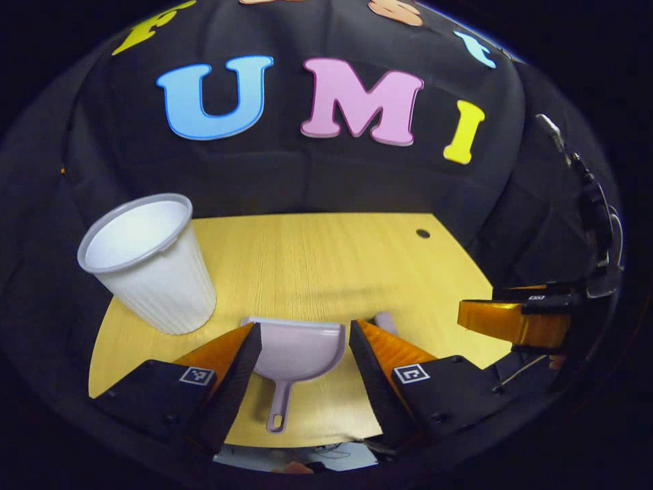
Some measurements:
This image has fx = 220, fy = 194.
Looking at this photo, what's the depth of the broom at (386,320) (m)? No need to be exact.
0.37 m
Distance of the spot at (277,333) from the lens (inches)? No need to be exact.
14 in
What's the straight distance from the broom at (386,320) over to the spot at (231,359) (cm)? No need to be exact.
33 cm
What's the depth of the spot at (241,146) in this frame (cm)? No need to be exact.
47 cm
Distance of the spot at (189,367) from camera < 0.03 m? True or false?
false
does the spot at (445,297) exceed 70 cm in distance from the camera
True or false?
false
